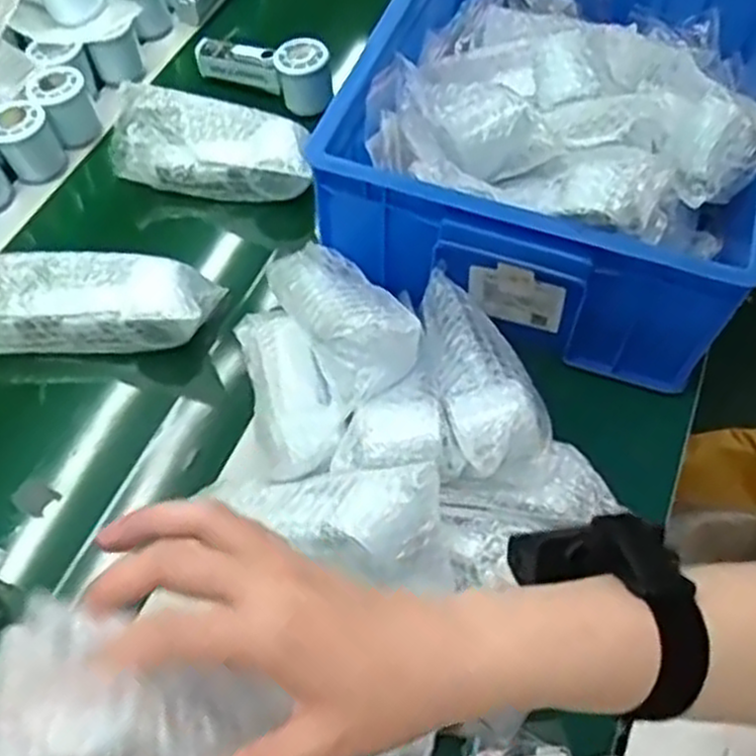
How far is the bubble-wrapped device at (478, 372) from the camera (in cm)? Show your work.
Edges: (436, 268), (502, 466)
Physical size ~ 15.5 cm
Apparent size = sqrt((502 - 436)**2 + (466 - 268)**2) = 209 px
Focal length ~ 790 px
Depth = focal length * physical size / apparent size = 790 * 15.5 / 209 = 58.6 cm
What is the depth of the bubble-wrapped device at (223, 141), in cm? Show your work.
Edges: (113, 129), (310, 168)
Physical size ~ 19.9 cm
Apparent size = sqrt((310 - 113)**2 + (168 - 129)**2) = 201 px
Depth = focal length * physical size / apparent size = 790 * 19.9 / 201 = 78.2 cm
